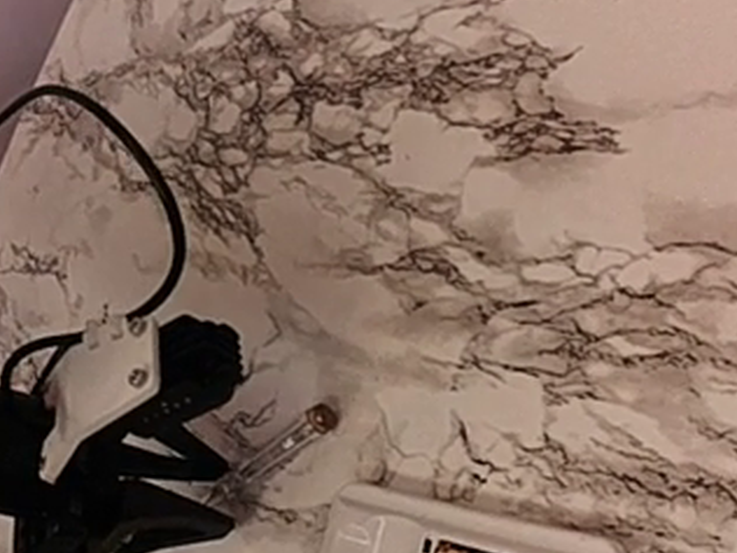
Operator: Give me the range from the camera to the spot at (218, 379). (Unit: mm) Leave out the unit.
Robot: 290
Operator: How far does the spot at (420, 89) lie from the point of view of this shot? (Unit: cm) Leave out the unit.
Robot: 40.2
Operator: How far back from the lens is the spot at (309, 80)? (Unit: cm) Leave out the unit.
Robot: 45.2
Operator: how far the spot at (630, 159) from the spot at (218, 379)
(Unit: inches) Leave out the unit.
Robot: 7.5
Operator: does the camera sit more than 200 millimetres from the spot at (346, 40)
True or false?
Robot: True.
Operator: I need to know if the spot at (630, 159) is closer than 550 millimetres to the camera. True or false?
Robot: True.
